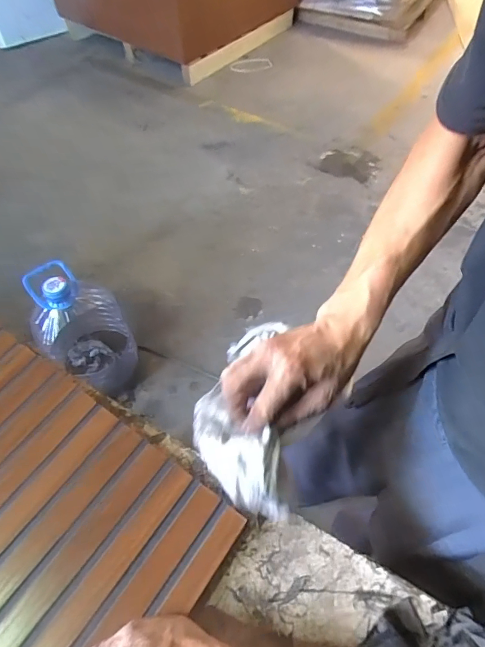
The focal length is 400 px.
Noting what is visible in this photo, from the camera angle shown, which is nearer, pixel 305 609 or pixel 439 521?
pixel 305 609

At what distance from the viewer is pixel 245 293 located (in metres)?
1.486

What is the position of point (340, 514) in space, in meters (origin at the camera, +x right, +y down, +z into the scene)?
(0.254, 0.491, 1.035)

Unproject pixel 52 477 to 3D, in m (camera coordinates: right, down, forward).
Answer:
(-0.179, 0.145, 0.378)

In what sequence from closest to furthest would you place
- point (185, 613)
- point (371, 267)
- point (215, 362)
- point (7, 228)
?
point (185, 613)
point (371, 267)
point (215, 362)
point (7, 228)

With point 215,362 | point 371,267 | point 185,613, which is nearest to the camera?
point 185,613

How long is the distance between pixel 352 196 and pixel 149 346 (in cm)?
104.3

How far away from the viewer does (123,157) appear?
1.781 m

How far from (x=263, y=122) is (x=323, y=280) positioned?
37.45 inches

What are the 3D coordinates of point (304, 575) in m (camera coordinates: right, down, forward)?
(0.053, 0.215, 0.344)

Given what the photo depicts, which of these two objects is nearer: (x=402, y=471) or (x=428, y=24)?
(x=402, y=471)

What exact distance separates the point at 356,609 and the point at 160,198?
1.662 m

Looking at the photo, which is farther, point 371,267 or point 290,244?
point 290,244

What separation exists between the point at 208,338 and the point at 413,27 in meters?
2.048

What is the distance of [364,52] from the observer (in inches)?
84.50

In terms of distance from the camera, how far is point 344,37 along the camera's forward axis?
7.260ft

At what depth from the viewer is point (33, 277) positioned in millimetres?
969

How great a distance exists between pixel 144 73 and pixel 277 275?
4.737 ft

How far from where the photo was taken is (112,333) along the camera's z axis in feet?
4.292

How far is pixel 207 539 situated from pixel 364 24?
2.608 meters

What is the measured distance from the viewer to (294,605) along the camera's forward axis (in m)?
0.332

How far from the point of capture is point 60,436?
0.402 meters

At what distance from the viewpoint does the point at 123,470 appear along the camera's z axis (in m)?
0.383
